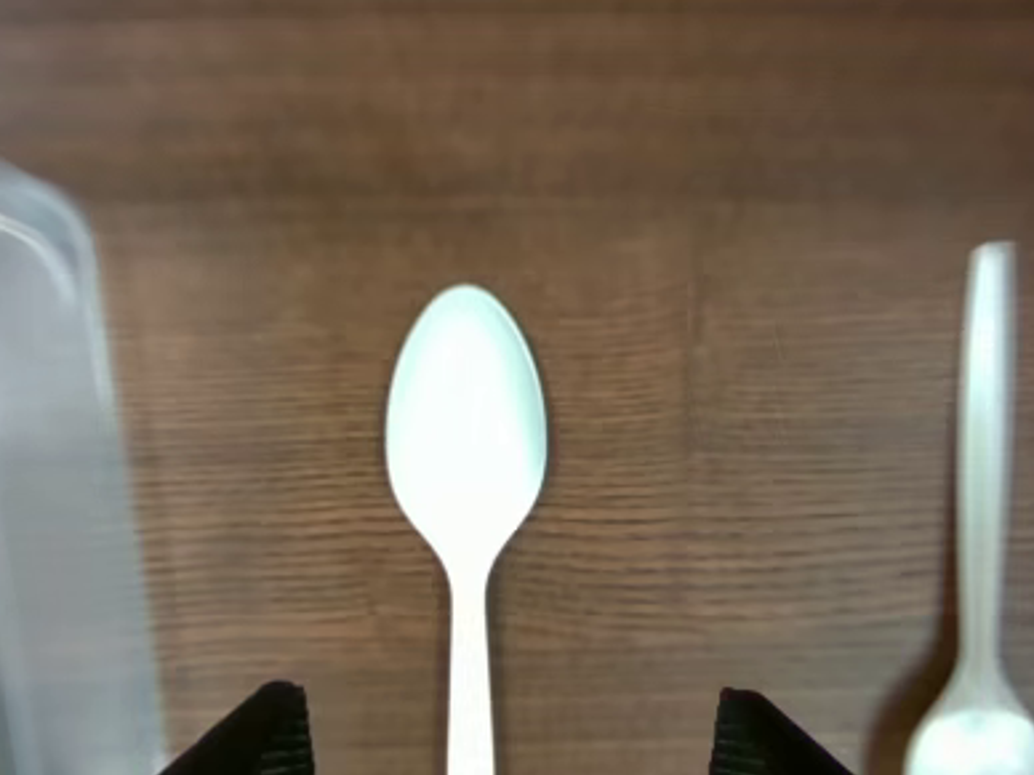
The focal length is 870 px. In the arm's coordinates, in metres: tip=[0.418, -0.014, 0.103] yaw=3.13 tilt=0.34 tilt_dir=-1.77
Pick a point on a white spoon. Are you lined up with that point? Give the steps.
White spoon: pixel (467, 408)
Spot straight below the gripper: (479, 513)
Gap right in the picture ≈ -0.003 m
Gap up in the picture ≈ 0.024 m
Picture right, in the arm's axes = (cos(yaw), sin(yaw)) = (cos(3.13), sin(3.13)) = (-1.000, 0.012)
Picture up, in the arm's axes = (-sin(yaw), cos(yaw)) = (-0.012, -1.000)
Move = gap right × picture right + gap up × picture up = -0.003 × (-1.000, 0.012) + 0.024 × (-0.012, -1.000) = (0.003, -0.024) m
Target = tip + move = (0.418, -0.014) + (0.003, -0.024) = (0.421, -0.038) m
Distance to move = √(0.003² + (-0.024)²) = 0.024 m
Lined up (within 0.02 m)? 0.024 ≥ 0.02, so no
